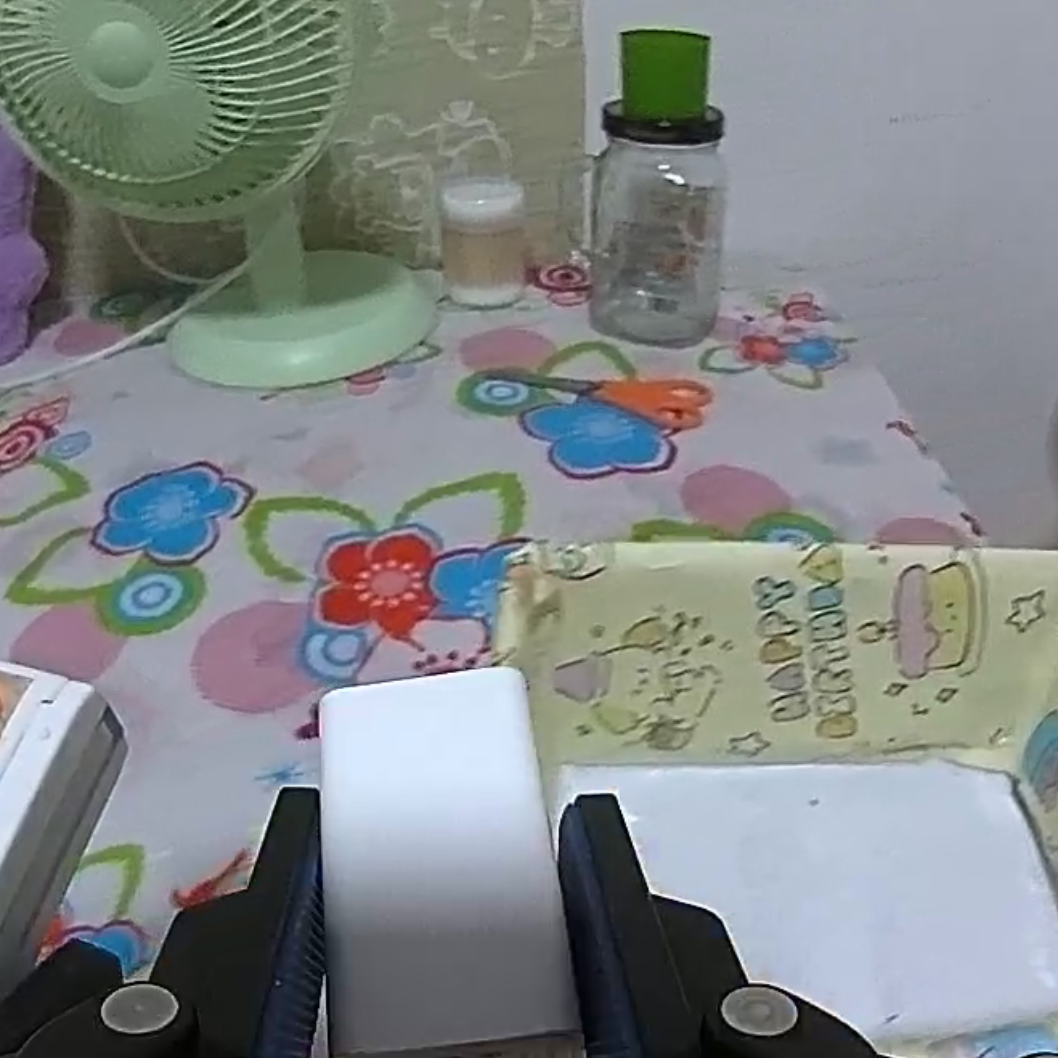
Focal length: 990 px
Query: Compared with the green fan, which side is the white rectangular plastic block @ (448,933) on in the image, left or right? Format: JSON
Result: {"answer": "right"}
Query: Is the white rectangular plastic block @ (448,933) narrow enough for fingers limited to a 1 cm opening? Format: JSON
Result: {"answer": false}
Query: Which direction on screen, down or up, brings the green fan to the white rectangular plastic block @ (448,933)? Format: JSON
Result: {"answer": "down"}
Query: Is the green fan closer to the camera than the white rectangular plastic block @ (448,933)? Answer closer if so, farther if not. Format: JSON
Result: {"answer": "farther"}
